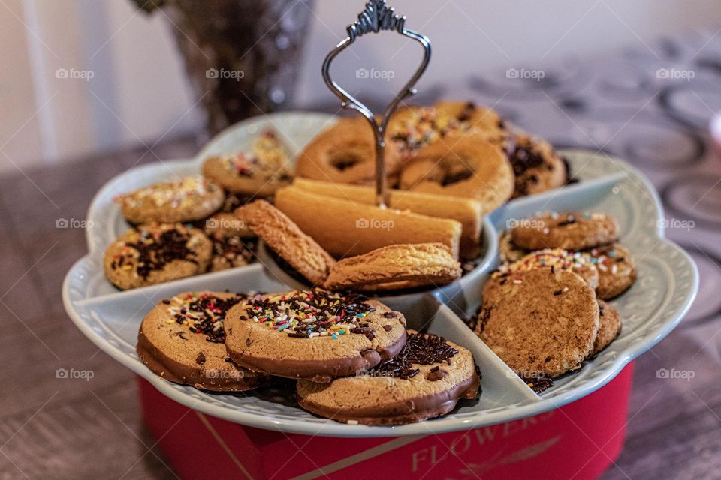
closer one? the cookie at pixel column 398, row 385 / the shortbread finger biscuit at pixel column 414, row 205 the cookie
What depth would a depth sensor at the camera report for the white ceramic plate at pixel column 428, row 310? 0.460 m
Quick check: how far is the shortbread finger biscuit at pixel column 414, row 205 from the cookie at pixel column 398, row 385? 0.119 m
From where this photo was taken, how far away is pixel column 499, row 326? 0.452 m
